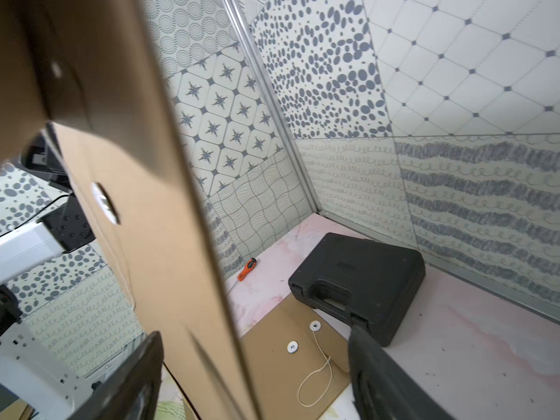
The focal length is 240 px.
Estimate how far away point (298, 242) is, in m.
0.785
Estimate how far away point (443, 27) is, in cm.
31.1
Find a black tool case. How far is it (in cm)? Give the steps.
Position in the image: (358, 278)
Endpoints: (335, 317), (377, 242)
Size in pixels = sqrt((377 - 335)^2 + (317 - 242)^2) = 86 px
Physical size: about 18.5 cm
Depth = focal length * physical size / size in pixels = 240 * 18.5 / 86 = 51.6 cm
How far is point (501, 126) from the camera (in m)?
0.312
